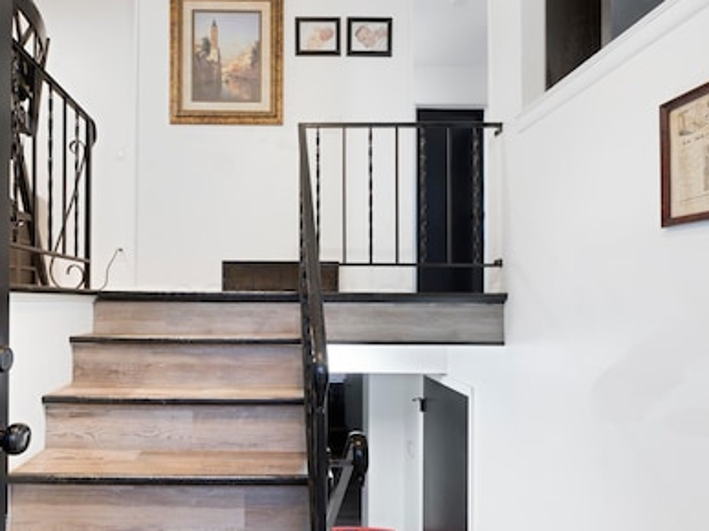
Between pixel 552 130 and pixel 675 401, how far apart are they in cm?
114

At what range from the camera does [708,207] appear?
1482 millimetres

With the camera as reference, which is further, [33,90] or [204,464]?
[33,90]

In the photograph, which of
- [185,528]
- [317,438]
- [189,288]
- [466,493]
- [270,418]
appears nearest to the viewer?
[317,438]

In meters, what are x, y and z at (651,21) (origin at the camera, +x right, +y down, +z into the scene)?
(0.77, -0.64, 1.73)

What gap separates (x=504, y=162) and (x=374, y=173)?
1616 millimetres

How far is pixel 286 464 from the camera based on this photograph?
197cm

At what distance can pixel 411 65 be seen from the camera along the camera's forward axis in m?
4.39

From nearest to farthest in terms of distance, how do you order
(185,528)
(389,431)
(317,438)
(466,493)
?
1. (317,438)
2. (185,528)
3. (466,493)
4. (389,431)

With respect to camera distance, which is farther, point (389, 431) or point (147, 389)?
point (389, 431)

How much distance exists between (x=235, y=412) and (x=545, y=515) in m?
1.20

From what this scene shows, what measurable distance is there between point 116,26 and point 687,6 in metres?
4.25

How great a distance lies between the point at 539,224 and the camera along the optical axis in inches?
96.7

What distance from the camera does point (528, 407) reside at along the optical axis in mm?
2445

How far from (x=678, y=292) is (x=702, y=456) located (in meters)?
0.39

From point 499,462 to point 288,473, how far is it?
125 centimetres

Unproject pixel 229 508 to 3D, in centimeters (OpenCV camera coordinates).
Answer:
(-39, 77, 182)

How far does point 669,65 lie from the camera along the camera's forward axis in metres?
1.66

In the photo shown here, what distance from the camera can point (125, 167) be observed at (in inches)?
178

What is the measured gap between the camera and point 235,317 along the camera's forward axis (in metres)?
2.76

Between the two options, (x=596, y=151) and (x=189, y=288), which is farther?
(x=189, y=288)

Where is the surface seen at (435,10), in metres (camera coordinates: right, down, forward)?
(0.66, -2.18, 5.43)

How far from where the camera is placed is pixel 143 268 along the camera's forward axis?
4078 millimetres
